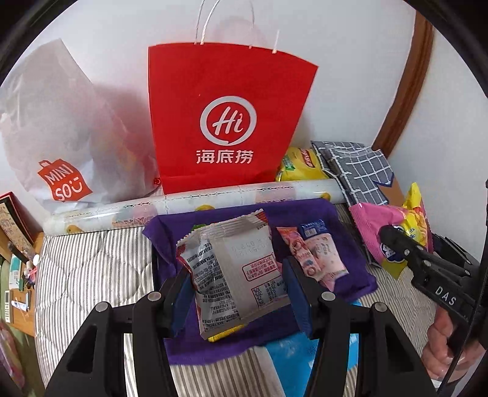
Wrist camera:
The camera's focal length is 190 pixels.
width across the silver snack packet at (235, 269) (millimetres): 49
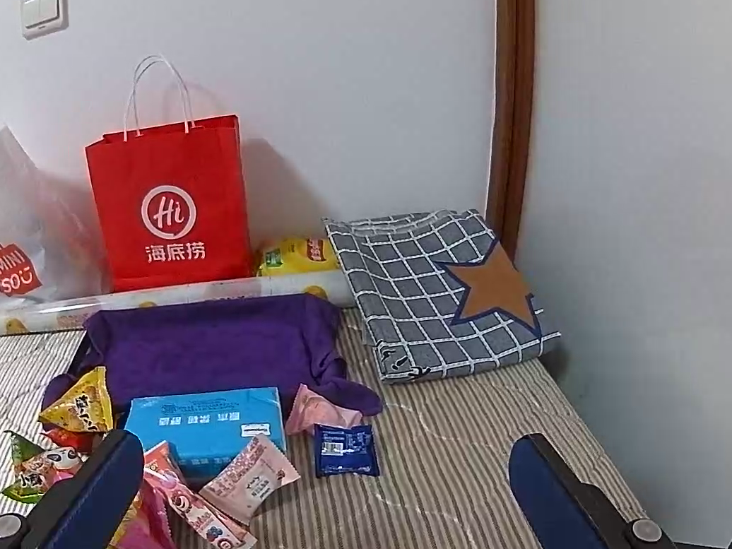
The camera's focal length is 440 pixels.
width across the small dark blue packet at (344, 450) (millimetres): 61
